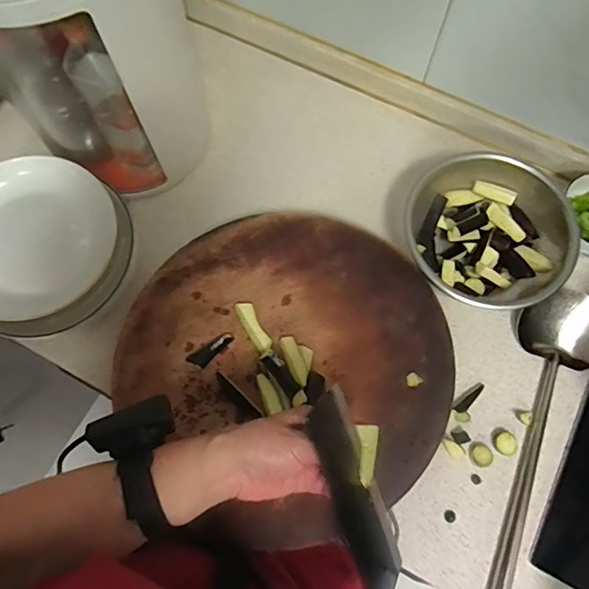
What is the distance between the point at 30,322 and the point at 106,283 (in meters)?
0.089

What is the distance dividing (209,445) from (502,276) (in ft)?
1.406

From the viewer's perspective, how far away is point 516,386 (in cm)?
59.5

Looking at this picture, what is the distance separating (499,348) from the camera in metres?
0.610

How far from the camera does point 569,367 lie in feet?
1.974

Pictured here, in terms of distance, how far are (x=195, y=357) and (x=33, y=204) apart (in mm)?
268

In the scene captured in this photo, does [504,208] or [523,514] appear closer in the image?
[523,514]

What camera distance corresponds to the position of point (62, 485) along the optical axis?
0.363 metres

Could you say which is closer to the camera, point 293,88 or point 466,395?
point 466,395

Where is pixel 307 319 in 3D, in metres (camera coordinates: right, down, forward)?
(0.016, 0.031, 0.587)

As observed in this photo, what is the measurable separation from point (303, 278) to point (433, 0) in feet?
1.212

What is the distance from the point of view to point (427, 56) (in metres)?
0.636

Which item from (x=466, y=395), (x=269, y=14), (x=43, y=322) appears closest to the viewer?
(x=43, y=322)

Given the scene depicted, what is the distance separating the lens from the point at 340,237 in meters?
0.610

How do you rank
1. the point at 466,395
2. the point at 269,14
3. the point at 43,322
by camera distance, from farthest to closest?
the point at 269,14
the point at 466,395
the point at 43,322

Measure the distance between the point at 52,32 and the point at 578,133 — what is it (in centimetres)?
70.1

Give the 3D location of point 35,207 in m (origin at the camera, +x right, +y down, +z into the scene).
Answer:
(-0.312, -0.105, 0.581)

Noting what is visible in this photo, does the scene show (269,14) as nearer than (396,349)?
No

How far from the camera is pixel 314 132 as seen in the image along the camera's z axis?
0.697 meters

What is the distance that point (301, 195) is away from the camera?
675mm

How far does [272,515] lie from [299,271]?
0.282 metres

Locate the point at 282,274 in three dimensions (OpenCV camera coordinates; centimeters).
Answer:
(-1.5, -2.5, 60.3)

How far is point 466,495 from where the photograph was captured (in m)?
0.554
